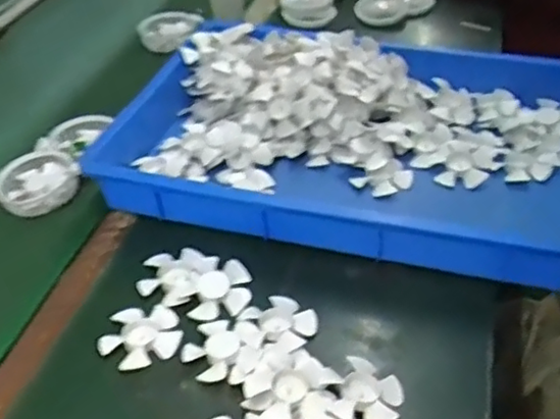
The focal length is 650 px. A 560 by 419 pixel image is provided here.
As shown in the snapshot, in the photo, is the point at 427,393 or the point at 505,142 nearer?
the point at 427,393

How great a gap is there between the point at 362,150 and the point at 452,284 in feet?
0.71

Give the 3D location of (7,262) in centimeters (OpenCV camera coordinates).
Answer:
(-31.2, 6.1, 75.8)

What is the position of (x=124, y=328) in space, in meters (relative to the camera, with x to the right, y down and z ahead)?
(-0.147, 0.114, 0.624)

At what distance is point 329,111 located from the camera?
809mm

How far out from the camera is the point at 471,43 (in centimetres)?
118.2

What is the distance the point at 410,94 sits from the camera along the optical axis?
2.844ft

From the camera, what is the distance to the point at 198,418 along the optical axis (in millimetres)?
560

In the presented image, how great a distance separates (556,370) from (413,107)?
594mm

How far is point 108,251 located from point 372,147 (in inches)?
13.19

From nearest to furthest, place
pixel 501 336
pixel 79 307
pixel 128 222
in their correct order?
pixel 79 307 → pixel 128 222 → pixel 501 336

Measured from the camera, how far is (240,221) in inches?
27.51

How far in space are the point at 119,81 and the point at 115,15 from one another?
229 mm

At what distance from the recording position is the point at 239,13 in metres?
1.05

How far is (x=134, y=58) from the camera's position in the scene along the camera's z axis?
3.602 ft

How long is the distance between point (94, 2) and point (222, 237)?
762mm

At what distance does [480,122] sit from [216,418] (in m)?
0.53

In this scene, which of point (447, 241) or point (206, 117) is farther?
point (206, 117)

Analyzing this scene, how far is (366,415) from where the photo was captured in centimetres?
53.6

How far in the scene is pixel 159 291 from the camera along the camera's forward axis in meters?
0.67

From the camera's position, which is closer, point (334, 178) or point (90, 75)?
point (334, 178)

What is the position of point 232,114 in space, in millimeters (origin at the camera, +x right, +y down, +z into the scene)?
(-62, -124, 849)

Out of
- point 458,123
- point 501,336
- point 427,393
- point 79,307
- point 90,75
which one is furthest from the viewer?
point 501,336
